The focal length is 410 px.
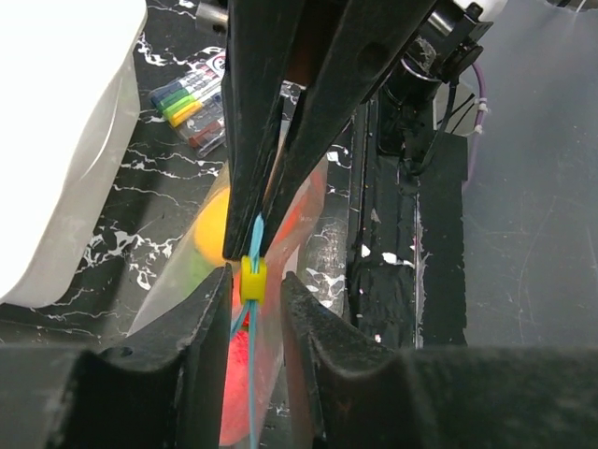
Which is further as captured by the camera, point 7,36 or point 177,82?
point 177,82

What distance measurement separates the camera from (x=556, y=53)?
0.62 m

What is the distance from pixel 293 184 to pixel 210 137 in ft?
1.16

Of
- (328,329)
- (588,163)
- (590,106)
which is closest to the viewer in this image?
(328,329)

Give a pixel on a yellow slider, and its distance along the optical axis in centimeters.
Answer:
[252,279], 13.3 centimeters

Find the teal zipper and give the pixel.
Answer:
(252,373)

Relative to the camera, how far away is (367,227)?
466 millimetres

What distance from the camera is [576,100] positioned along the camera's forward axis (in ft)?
1.94

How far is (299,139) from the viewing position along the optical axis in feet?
0.40

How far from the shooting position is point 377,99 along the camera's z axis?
524 millimetres

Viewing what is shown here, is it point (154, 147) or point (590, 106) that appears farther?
point (590, 106)

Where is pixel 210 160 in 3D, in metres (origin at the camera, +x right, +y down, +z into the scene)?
(-0.103, -0.074, 0.462)

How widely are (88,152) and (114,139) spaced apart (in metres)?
0.09

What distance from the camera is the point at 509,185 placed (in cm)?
52.0

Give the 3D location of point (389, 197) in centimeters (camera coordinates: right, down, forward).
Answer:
(10.4, -3.1, 48.4)

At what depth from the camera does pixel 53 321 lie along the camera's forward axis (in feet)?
1.21

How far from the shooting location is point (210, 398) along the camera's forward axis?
0.341ft

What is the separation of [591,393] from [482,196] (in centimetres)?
51.5
